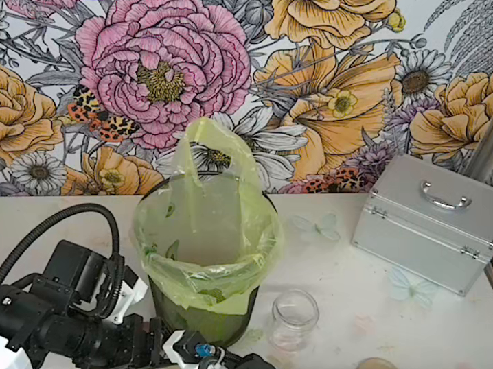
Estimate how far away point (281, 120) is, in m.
1.11
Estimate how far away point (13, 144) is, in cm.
115.5
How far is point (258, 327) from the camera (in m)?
1.01
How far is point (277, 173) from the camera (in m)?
1.23
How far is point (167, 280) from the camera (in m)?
0.77
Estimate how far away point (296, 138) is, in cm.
115.3
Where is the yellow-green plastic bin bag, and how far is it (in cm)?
(209, 233), 98.7 cm
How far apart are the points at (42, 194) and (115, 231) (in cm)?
66.5
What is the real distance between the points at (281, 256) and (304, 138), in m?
0.45
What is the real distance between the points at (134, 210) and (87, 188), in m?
0.45
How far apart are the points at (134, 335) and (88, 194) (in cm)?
69.9
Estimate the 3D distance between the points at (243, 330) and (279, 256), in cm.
25.4
